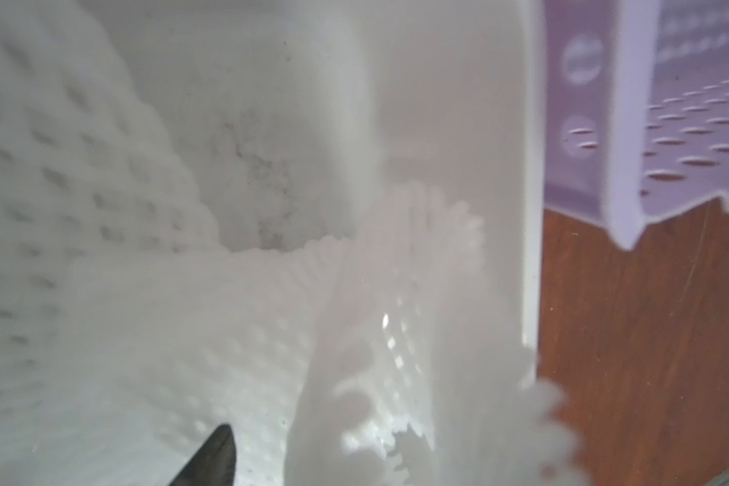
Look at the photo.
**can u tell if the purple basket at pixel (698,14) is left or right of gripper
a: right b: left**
a

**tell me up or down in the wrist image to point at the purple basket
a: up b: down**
a

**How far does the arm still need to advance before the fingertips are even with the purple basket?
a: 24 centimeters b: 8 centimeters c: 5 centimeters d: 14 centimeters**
d

